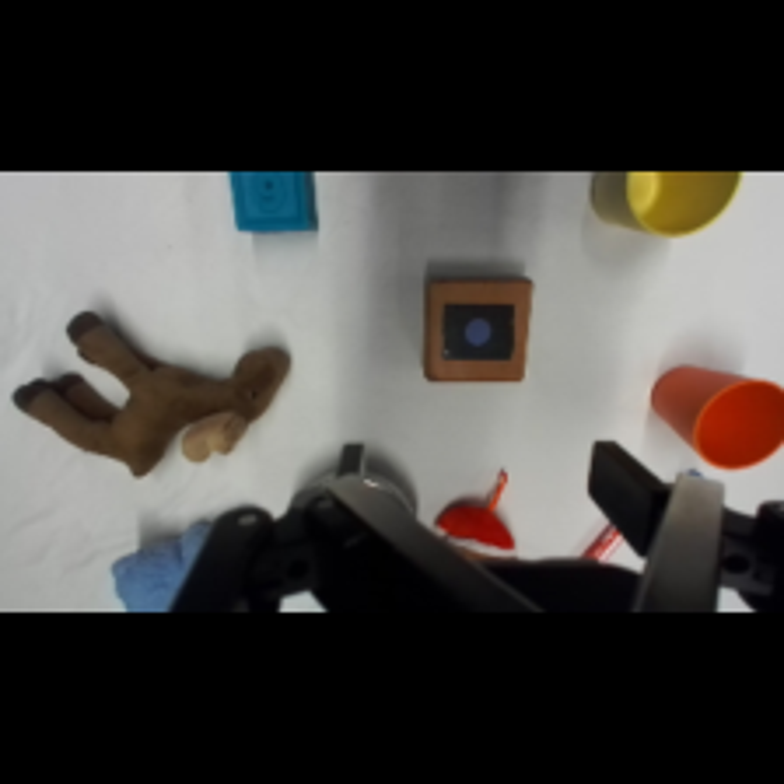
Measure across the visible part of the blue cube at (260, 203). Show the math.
Physical span ≈ 6.0 cm
Opposite edges: (232, 203), (313, 203)
Span in the image = 313 - 232 = 81 px
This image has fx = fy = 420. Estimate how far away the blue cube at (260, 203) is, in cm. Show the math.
Distance from the camera = focal length × physical span / span in the image = 420 × 6.0 / 81 = 31.1 cm
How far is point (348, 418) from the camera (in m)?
0.42
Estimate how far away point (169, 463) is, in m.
0.44
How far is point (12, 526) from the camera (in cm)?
46.1
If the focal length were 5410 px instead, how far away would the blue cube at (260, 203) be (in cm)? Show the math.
Distance from the camera = focal length × physical span / span in the image = 5410 × 6.0 / 81 = 400.7 cm
